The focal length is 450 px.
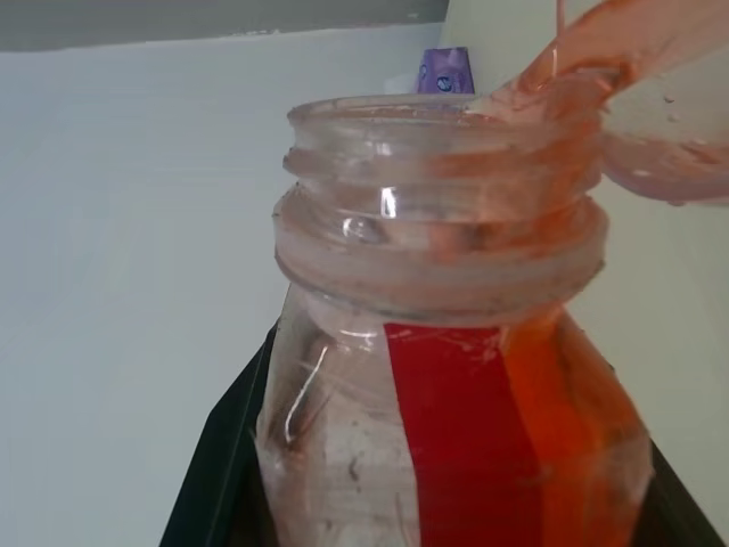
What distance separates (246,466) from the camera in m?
0.07
